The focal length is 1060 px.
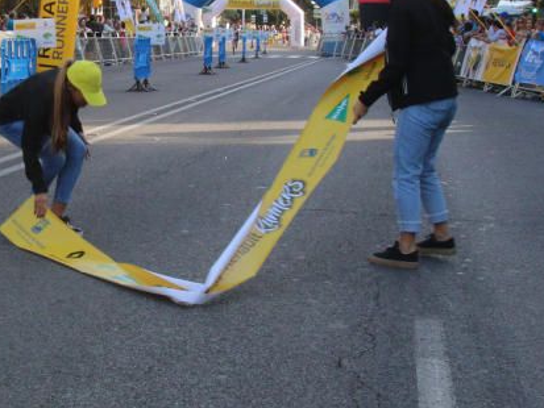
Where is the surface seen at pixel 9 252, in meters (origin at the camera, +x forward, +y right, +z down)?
(6.67, -1.68, 0.31)

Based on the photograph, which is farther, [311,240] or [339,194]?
[339,194]

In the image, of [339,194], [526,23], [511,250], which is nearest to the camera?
[511,250]

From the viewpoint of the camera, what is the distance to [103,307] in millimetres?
5490

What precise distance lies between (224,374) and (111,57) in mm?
35460

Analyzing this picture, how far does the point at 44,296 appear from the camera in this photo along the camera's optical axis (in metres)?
5.64

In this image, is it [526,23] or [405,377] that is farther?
[526,23]

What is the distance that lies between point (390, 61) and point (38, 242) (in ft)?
8.05

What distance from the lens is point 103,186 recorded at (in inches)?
372

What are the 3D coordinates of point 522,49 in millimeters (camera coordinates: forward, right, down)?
(23917, 5384, -3389)

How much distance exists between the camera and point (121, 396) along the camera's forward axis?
4195 millimetres

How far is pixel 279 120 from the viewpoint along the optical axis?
16295mm

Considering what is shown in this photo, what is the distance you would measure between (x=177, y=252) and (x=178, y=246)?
17 centimetres

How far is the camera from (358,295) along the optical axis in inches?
233

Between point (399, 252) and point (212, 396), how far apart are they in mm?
2630

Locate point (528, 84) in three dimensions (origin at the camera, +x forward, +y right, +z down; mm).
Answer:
(23165, 5336, -2528)

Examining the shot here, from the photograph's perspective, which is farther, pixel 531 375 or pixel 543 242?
pixel 543 242

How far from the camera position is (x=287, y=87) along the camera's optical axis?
998 inches

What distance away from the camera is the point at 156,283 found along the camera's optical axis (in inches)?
229

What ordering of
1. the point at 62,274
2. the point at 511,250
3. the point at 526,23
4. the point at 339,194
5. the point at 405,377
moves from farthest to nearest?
1. the point at 526,23
2. the point at 339,194
3. the point at 511,250
4. the point at 62,274
5. the point at 405,377

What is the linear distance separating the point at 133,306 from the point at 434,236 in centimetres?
235

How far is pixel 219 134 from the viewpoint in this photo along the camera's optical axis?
45.9 ft

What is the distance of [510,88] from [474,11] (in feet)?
13.5
